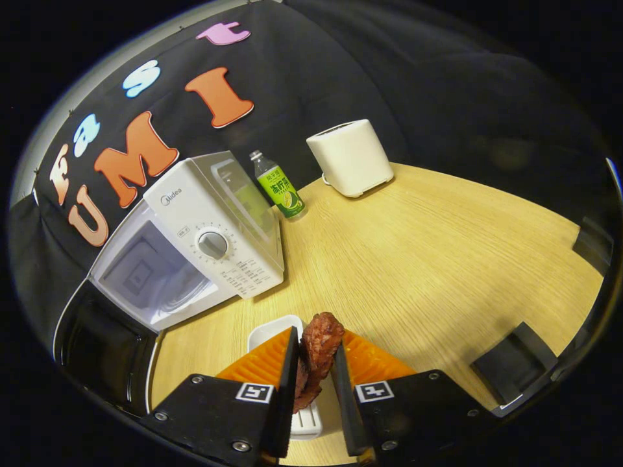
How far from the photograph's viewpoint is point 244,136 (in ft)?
2.136

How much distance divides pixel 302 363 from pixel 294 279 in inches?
8.23

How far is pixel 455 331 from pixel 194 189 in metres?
0.318

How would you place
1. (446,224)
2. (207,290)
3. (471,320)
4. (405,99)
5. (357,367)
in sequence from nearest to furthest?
(357,367), (471,320), (446,224), (207,290), (405,99)

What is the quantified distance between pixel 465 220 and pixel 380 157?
22.1 cm

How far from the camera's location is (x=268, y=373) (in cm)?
8.0

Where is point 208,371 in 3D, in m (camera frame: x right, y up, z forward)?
(-0.156, -0.235, 0.219)

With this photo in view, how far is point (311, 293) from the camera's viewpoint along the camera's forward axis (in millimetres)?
271

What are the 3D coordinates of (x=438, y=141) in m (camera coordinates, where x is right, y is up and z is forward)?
(0.452, 0.378, 0.573)

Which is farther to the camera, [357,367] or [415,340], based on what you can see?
[415,340]

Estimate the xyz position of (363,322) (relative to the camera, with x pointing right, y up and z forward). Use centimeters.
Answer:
(5.5, -10.5, 19.4)

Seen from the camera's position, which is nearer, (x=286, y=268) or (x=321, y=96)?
(x=286, y=268)

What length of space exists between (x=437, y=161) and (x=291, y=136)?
0.555 m

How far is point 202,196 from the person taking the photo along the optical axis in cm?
21.9

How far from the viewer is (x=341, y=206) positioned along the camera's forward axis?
437 mm

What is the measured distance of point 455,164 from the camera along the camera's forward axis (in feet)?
1.899

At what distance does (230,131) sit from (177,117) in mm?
259

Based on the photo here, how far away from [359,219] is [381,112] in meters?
0.604

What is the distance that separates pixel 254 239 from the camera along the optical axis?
27.7 cm

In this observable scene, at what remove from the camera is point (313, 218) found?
0.457 meters

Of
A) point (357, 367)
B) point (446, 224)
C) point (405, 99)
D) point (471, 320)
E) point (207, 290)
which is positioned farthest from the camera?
point (405, 99)

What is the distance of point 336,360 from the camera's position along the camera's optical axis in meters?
0.095

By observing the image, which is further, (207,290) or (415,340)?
(207,290)
